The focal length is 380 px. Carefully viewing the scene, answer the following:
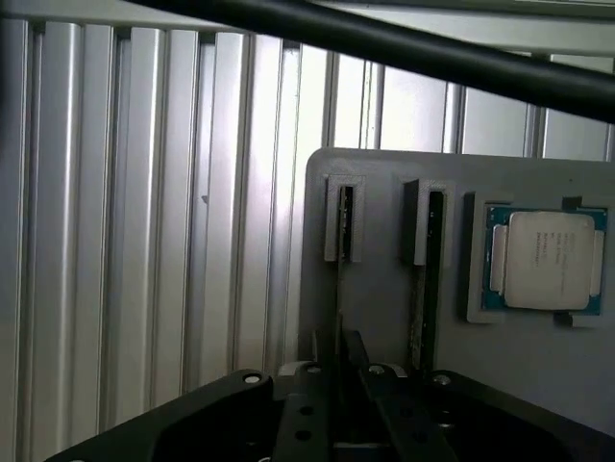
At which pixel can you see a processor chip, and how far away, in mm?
[544, 260], 161 mm

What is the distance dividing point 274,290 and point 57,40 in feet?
0.515

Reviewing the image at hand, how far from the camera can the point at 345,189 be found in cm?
15.3

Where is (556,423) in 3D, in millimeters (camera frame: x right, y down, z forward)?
(54, 41, 81)

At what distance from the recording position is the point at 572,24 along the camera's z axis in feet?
0.589

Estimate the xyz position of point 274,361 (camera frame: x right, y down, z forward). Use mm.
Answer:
(-16, 62, 185)

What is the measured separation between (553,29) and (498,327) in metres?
0.145

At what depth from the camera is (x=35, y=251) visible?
182mm

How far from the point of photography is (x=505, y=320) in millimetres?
176

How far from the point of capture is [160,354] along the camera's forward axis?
0.185 meters

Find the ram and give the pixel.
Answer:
[339, 279]

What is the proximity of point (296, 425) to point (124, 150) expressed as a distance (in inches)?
6.14

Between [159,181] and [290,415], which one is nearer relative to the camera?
[290,415]

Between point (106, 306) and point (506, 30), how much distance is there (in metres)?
0.235

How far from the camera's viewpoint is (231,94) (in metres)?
0.180

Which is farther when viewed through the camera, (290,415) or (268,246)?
(268,246)

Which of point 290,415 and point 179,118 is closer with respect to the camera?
point 290,415

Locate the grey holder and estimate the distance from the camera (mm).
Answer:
[380,298], 175 mm

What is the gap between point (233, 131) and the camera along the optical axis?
18.1 centimetres

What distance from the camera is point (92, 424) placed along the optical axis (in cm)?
18.6
